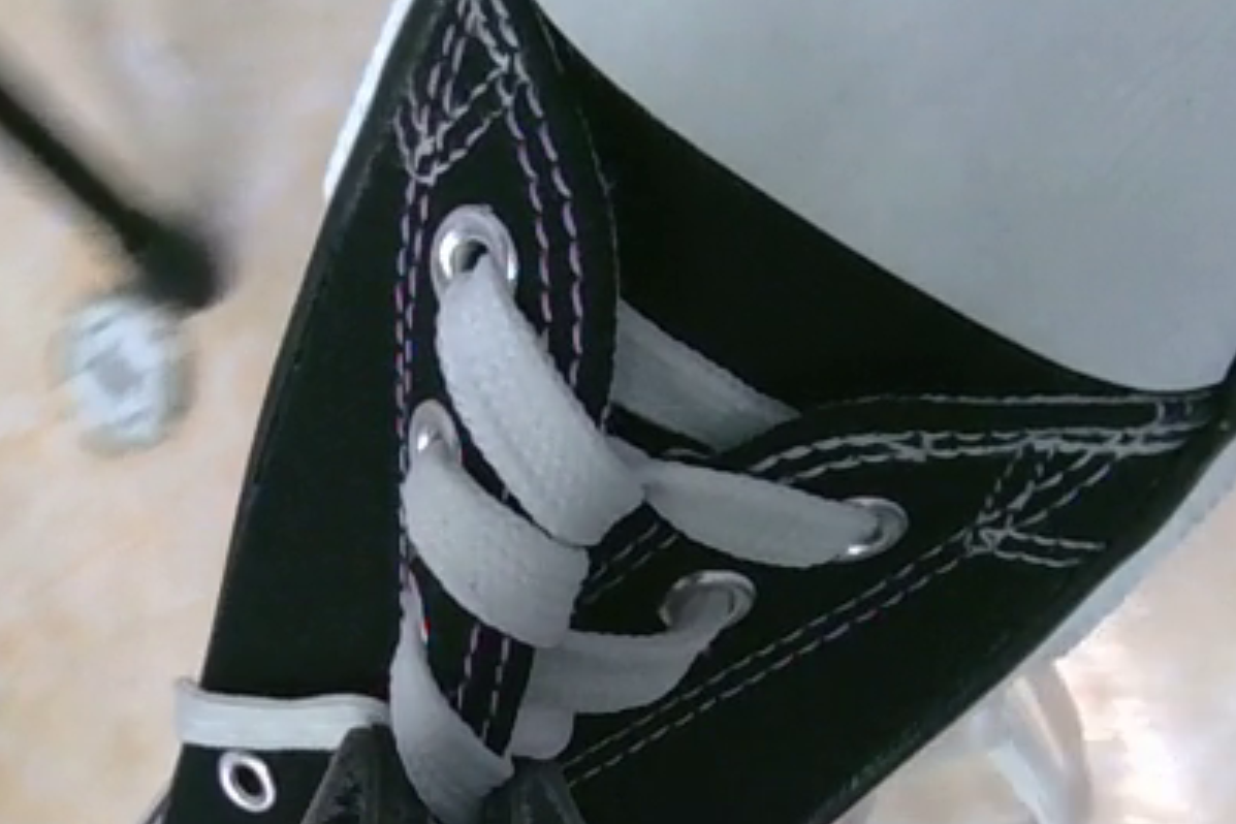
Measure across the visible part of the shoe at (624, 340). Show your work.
Physical size ~ 8.4 cm
Endpoints: (319, 243), (1192, 522)
Apparent size = sqrt((1192 - 319)**2 + (522 - 243)**2) = 916 px
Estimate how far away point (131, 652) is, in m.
0.353
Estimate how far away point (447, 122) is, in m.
0.107
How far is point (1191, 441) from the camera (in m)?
0.118
